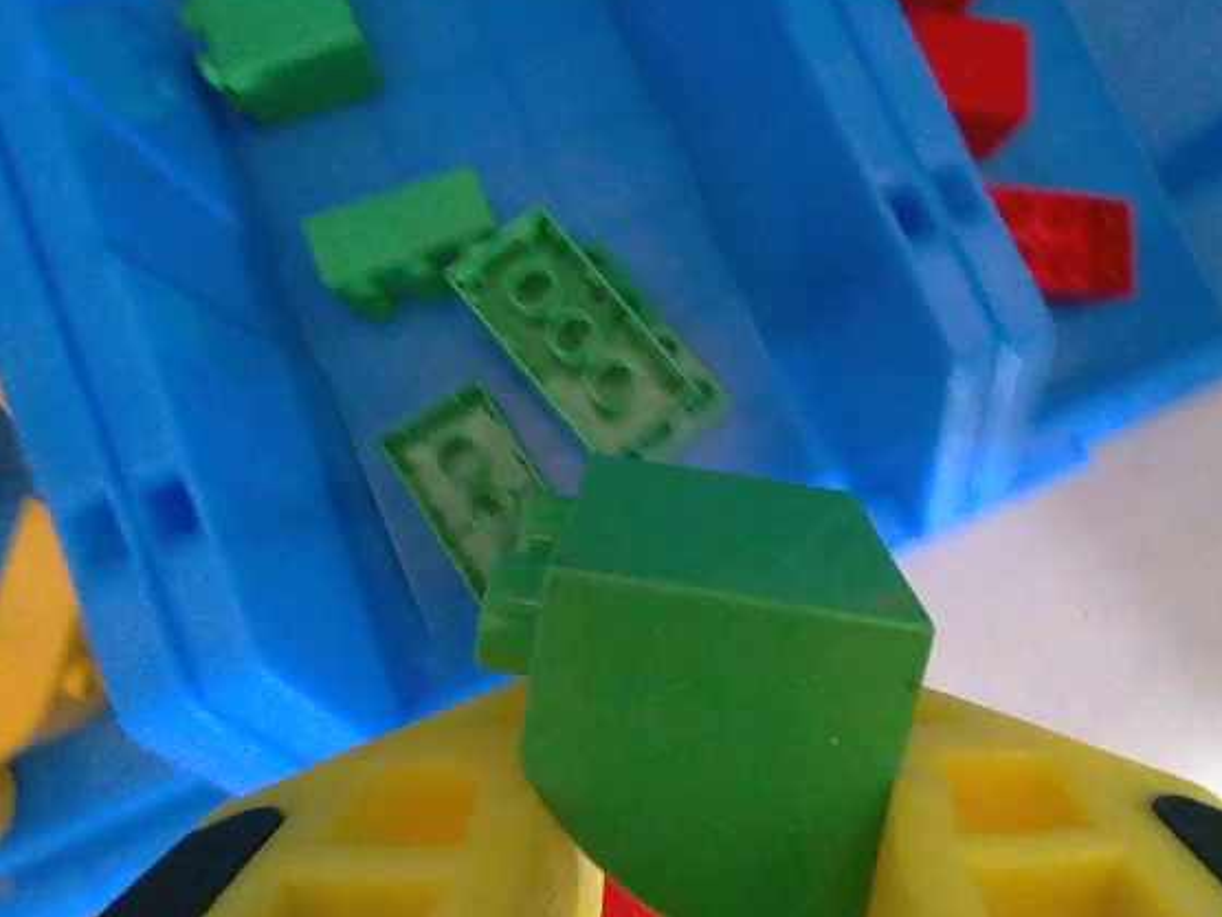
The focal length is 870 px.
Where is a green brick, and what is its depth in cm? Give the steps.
Pixel: (289, 53)
Edges: (199, 60), (352, 11)
Size in pixels = √((352 - 199)² + (60 - 11)²) = 161 px
Physical size ≈ 4.3 cm
Distance from the camera = focal length × physical size / size in pixels = 870 × 4.3 / 161 = 23.2 cm
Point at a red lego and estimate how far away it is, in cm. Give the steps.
Pixel: (1075, 238)
Edges: (1057, 297), (1065, 192)
Size in pixels = √((1065 - 1057)² + (297 - 192)²) = 105 px
Physical size ≈ 3.3 cm
Distance from the camera = focal length × physical size / size in pixels = 870 × 3.3 / 105 = 27.3 cm
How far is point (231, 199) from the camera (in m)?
0.232
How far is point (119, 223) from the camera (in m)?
0.157
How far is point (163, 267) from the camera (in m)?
0.168
